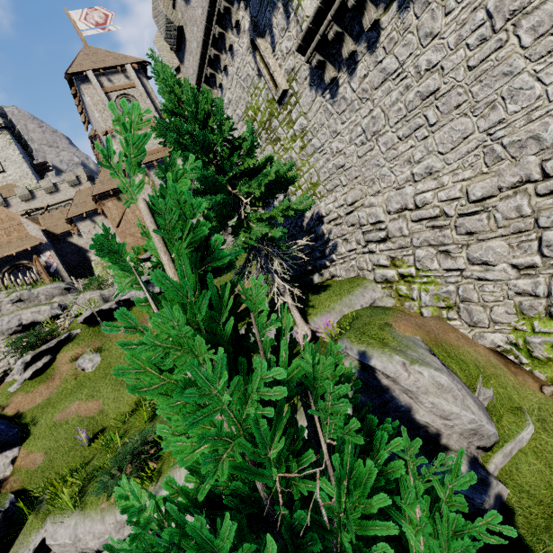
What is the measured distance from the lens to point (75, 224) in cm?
2992

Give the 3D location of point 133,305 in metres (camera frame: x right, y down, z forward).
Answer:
(-8.79, 1.78, 17.73)

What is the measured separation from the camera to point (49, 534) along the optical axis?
27.1 ft

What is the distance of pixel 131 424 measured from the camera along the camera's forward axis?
11554 millimetres

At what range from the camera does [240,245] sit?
8289 millimetres

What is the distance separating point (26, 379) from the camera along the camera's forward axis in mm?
14353

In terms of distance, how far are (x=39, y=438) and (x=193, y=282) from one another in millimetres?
15551

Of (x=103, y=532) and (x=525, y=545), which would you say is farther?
(x=103, y=532)

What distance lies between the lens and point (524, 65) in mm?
5242

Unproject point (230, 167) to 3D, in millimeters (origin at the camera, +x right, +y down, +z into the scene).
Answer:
(-1531, -3630, 9667)

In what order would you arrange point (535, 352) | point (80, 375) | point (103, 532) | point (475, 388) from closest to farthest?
point (475, 388), point (535, 352), point (103, 532), point (80, 375)

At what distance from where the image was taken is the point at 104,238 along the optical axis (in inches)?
49.0

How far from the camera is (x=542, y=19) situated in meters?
4.83

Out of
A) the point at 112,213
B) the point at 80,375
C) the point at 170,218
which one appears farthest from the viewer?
the point at 112,213

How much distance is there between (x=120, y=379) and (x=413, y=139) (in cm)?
1514

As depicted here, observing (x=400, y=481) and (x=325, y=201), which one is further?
(x=325, y=201)

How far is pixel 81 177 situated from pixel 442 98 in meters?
49.6

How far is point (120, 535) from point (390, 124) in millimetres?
12930

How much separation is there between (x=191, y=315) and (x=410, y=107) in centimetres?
817

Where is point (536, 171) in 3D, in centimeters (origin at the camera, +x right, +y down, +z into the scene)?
(512, -207, 566)

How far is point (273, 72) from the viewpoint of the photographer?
10.2 meters

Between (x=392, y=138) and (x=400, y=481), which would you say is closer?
(x=400, y=481)

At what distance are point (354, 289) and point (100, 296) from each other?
14.5m
